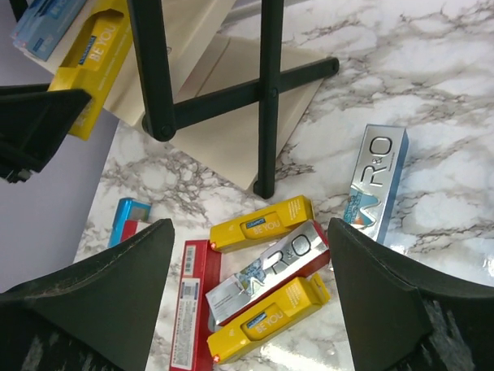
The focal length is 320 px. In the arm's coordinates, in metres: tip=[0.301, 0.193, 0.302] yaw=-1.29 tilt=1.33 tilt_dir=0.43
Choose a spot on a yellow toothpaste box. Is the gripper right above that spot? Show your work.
Yellow toothpaste box: pixel (89, 68)
Spot straight below the gripper: (381, 284)
Offset right in the picture ≈ -0.179 m
Offset up in the picture ≈ 0.182 m
Picture right, in the arm's axes = (cos(yaw), sin(yaw)) = (cos(-1.29), sin(-1.29)) = (0.277, -0.961)
Picture up, in the arm's axes = (-sin(yaw), cos(yaw)) = (0.961, 0.277)
Move = offset right * picture right + offset up * picture up = -0.179 * (0.277, -0.961) + 0.182 * (0.961, 0.277) = (0.125, 0.222) m
Goal = tip + move = (0.301, 0.193) + (0.125, 0.222) = (0.426, 0.415) m
Distance to move = sqrt(0.125^2 + 0.222^2) = 0.255 m
Lined up (within 0.02 m)? 0.255 >= 0.02, so no
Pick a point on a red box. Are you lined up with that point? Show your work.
Red box: pixel (190, 360)
Spot straight below the gripper: (381, 284)
Offset right in the picture ≈ -0.257 m
Offset up in the picture ≈ -0.086 m
Picture right, in the arm's axes = (cos(yaw), sin(yaw)) = (cos(-1.29), sin(-1.29)) = (0.277, -0.961)
Picture up, in the arm's axes = (-sin(yaw), cos(yaw)) = (0.961, 0.277)
Move = offset right * picture right + offset up * picture up = -0.257 * (0.277, -0.961) + (-0.086) * (0.961, 0.277) = (-0.154, 0.223) m
Goal = tip + move = (0.301, 0.193) + (-0.154, 0.223) = (0.147, 0.416) m
Distance to move = sqrt((-0.154)^2 + 0.223^2) = 0.271 m
Lined up (within 0.02 m)? 0.271 >= 0.02, so no
